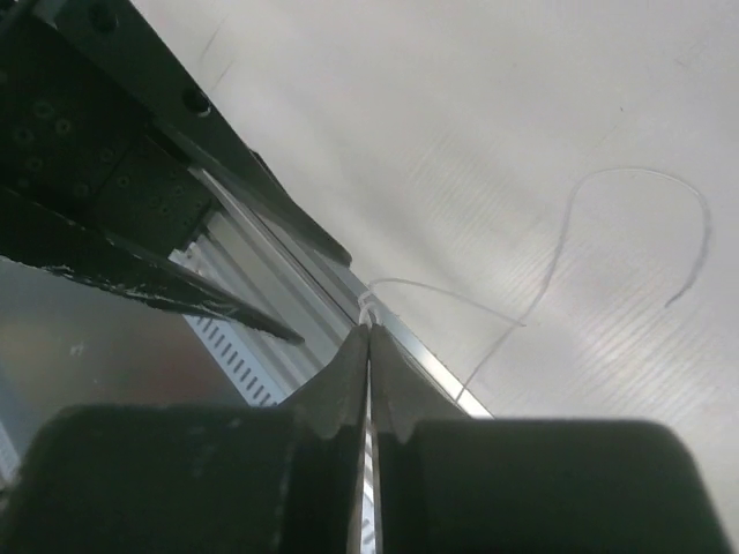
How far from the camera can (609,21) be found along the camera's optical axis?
1.044 feet

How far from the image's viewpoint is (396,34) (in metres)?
0.386

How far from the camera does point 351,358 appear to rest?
0.109 m

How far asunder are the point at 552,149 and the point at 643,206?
2.92 inches

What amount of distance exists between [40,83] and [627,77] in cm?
34.1

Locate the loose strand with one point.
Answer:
(633,171)

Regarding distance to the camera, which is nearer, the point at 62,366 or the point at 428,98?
the point at 428,98

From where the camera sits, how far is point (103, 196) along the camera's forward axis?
0.519 ft

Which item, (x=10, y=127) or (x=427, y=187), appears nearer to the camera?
(x=10, y=127)

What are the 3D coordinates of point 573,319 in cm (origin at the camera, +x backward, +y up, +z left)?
(-32.0, -2.6, -14.4)

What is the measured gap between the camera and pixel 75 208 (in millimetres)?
152

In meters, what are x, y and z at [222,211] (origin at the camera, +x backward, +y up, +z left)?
(-0.460, 0.073, 0.152)

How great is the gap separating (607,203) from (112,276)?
30.6 centimetres

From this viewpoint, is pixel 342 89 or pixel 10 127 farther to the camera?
pixel 342 89

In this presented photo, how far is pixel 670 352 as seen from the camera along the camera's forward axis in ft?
0.970

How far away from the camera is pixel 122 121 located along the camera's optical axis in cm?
15.3

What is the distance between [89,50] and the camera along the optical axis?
5.06 inches

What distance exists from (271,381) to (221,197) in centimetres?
19.3
